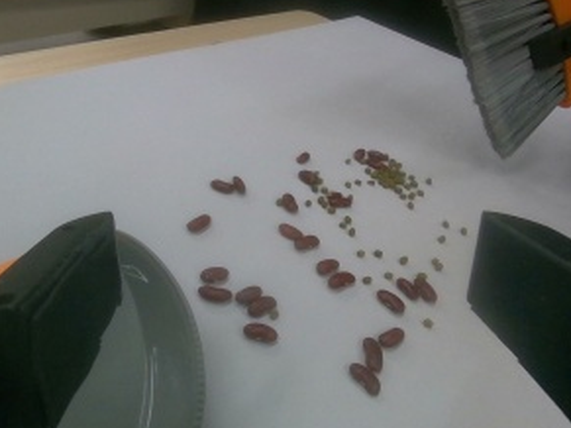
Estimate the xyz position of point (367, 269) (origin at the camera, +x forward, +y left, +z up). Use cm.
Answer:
(25.4, -4.7, -3.3)

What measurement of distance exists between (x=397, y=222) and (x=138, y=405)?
197 mm

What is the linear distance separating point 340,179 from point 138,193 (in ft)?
0.47

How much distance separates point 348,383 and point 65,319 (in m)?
0.16

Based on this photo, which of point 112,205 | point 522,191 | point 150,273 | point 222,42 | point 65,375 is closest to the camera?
point 65,375

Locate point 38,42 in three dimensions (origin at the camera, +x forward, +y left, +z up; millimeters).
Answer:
(1314, 808, 562)

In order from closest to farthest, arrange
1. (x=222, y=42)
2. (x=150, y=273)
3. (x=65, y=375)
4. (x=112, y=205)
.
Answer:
1. (x=65, y=375)
2. (x=150, y=273)
3. (x=112, y=205)
4. (x=222, y=42)

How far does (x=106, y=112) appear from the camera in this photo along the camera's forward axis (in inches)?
12.71

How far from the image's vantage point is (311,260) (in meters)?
0.25

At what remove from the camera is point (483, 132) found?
16.78 inches

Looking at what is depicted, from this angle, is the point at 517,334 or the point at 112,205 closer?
the point at 517,334

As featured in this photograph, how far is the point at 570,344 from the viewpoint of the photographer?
7.3 centimetres

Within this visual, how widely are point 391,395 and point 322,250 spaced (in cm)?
8.9

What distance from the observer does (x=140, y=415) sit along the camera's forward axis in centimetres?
16.7

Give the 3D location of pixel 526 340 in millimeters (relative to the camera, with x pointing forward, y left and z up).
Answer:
(82, -44, -23)

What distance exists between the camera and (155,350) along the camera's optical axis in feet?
0.60

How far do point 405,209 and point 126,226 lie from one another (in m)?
0.19

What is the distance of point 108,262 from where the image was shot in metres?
0.09

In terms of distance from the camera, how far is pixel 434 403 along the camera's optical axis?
201mm

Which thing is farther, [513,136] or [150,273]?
[513,136]

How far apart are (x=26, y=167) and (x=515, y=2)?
34.7 centimetres

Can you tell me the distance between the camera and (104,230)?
0.279 ft

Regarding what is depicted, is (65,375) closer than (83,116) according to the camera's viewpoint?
Yes
